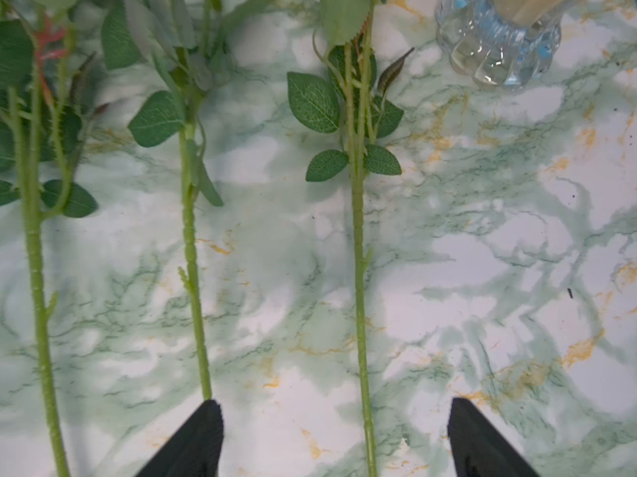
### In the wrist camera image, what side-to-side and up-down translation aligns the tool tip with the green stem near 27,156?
0.180m to the left / 0.041m up

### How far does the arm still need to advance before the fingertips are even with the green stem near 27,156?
0.126m

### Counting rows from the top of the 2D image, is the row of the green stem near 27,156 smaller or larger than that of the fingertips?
smaller

